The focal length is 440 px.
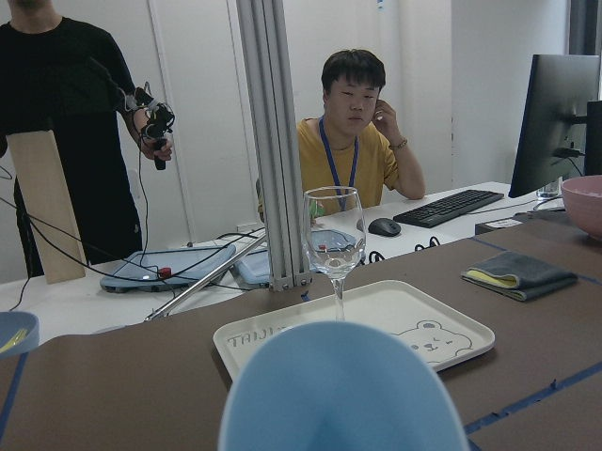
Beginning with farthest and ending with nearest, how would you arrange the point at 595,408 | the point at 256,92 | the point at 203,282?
the point at 203,282, the point at 256,92, the point at 595,408

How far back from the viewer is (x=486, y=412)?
41.7 cm

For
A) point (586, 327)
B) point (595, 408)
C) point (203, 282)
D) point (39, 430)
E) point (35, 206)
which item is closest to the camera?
point (595, 408)

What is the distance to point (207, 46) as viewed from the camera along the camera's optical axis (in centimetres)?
233.8

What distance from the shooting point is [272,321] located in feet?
2.021

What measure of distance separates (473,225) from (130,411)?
1.093 meters

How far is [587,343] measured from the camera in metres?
0.508

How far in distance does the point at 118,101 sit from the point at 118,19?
50.94 inches

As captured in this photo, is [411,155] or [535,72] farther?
[411,155]

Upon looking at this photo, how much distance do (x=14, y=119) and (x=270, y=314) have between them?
844 millimetres

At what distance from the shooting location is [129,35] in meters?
2.170

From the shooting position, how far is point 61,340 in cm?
62.3

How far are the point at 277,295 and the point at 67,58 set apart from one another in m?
1.187

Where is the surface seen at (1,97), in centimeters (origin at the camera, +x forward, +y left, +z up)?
(100.8, 69.5, 30.4)

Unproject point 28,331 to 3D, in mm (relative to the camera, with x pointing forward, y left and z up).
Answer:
(742, 464, -176)

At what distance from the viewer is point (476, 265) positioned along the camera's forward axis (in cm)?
72.9

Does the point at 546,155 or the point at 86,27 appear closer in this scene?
the point at 546,155

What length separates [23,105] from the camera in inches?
40.47

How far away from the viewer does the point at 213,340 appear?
59.2cm

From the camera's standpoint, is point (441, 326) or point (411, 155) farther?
point (411, 155)

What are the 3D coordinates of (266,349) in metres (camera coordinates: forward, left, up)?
(0.184, 0.015, -0.051)

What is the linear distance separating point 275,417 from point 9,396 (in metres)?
0.481

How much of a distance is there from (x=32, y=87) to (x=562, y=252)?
1184mm
